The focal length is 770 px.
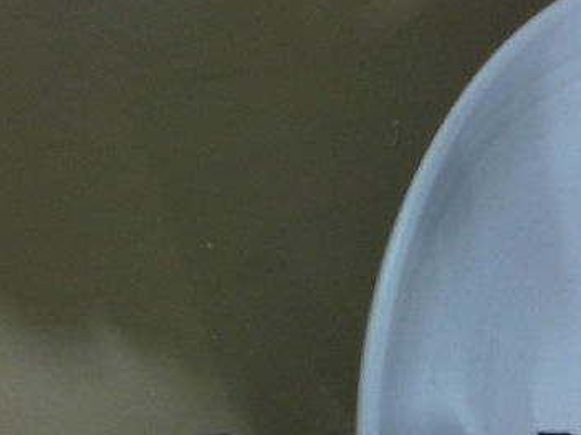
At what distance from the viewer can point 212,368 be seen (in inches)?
7.91

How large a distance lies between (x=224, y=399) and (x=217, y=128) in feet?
0.232

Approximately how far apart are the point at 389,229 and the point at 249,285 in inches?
1.57

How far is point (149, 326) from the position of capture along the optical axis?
0.646 ft

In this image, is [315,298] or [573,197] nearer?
[573,197]

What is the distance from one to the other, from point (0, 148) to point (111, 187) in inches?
1.07

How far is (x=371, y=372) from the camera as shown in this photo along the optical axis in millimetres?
128

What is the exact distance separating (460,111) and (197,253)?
86 millimetres

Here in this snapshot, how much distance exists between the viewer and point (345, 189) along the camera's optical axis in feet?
0.653

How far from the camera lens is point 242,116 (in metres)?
0.193

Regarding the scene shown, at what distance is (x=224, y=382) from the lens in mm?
202

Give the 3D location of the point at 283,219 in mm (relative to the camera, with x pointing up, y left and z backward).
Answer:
(0, 2, -198)

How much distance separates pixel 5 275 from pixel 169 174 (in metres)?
0.046

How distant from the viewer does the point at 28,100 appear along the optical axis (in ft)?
0.606

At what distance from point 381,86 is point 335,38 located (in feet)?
0.056

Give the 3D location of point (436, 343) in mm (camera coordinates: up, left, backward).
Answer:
(-27, -31, -162)

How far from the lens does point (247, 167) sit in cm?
19.5

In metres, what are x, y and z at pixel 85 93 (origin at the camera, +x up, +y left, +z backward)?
(0.030, 0.049, -0.186)

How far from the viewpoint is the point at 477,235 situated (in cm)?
16.7
